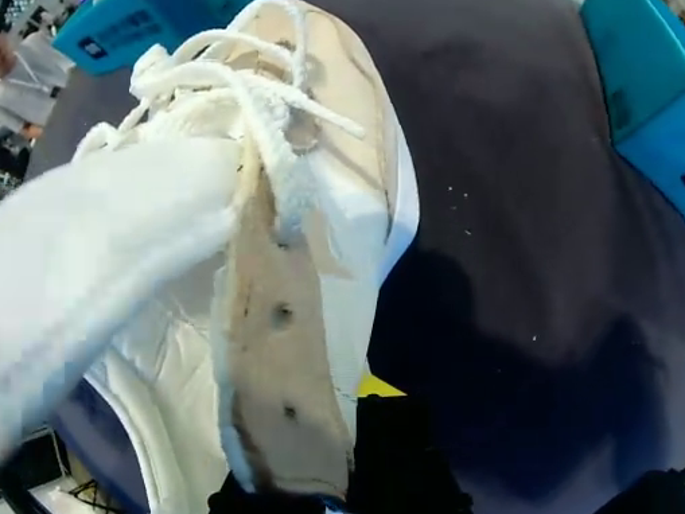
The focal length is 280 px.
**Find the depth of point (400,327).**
about 7.0 inches

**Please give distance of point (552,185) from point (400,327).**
about 6.4 inches

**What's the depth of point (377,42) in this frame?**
about 8.1 inches

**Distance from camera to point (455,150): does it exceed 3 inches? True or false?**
true

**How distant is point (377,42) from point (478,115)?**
about 4.5 inches

